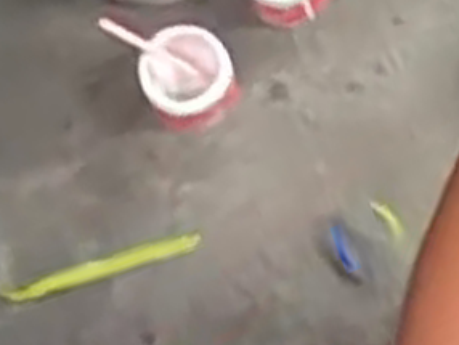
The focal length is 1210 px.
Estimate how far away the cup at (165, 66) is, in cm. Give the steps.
Edges: (105, 17), (176, 127)
Actual size ≈ 16.1 cm
Apparent size = √((176 − 105)² + (127 − 17)²) = 131 px
Distance from the camera = focal length × actual size / apparent size = 1210 × 16.1 / 131 = 148.7 cm
